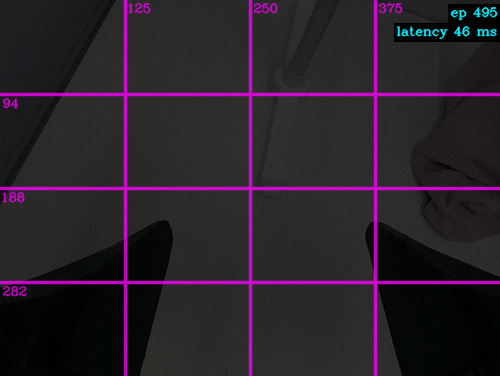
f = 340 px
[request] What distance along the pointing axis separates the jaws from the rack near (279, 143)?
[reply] Close to 25.7 cm.
